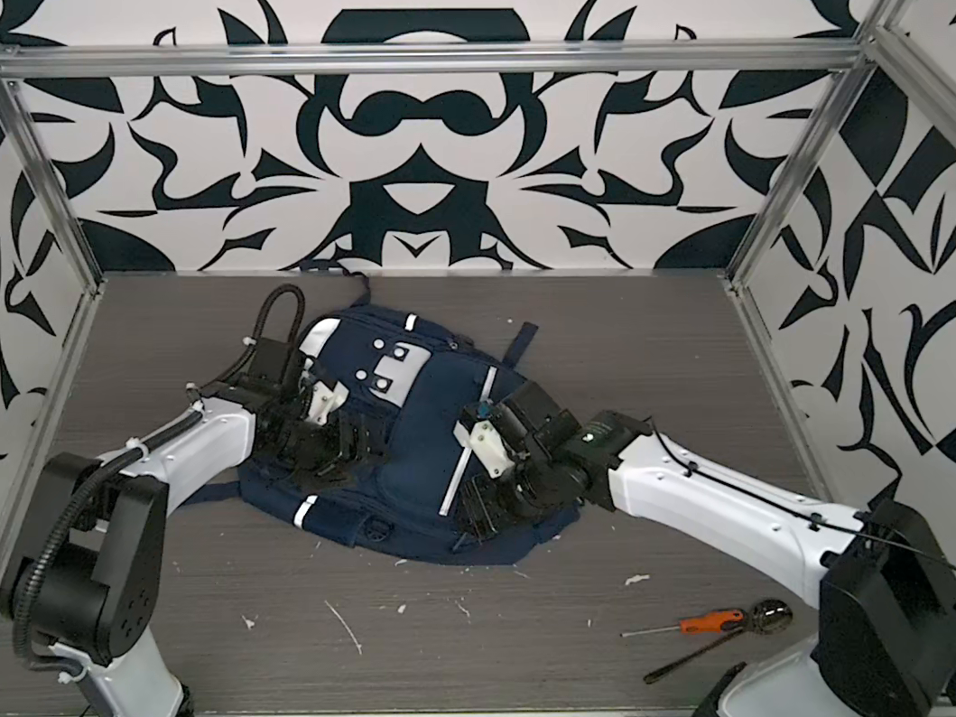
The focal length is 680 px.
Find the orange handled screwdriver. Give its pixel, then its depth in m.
(695, 625), 0.835 m
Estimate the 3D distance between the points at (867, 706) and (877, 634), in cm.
7.5
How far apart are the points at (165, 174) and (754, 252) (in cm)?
103.4
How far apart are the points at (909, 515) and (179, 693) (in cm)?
63.0
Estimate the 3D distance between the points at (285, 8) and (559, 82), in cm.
40.8
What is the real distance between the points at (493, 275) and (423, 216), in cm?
18.9
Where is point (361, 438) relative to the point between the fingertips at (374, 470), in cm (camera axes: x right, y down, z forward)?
-1.4, -5.3, -7.4
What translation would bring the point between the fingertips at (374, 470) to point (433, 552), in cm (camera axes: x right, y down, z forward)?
7.6, 9.8, -2.7
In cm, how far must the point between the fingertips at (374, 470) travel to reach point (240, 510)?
19.4
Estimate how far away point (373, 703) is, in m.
0.793
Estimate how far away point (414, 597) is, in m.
0.877
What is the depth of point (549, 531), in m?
0.881
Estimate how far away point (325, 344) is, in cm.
103.1
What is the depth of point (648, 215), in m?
1.187
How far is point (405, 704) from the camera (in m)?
0.797
